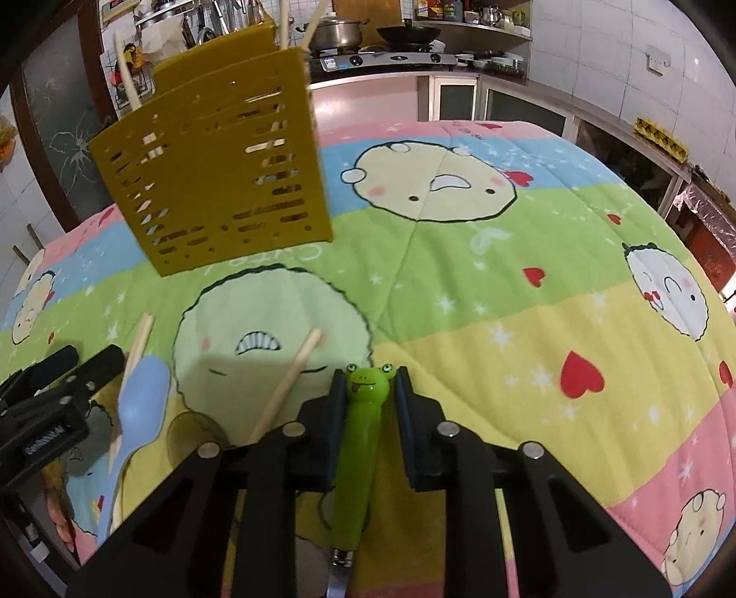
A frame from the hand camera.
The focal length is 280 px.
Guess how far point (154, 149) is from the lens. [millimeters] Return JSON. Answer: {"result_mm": 115}
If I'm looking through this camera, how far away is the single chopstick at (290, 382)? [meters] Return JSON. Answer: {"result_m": 0.127}
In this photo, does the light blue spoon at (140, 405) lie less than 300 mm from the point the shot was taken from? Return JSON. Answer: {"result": true}
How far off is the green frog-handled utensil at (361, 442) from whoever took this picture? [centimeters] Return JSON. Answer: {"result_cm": 9.9}
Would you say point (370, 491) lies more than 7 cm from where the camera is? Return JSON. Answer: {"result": true}
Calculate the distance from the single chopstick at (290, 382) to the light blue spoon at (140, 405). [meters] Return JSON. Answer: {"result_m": 0.093}
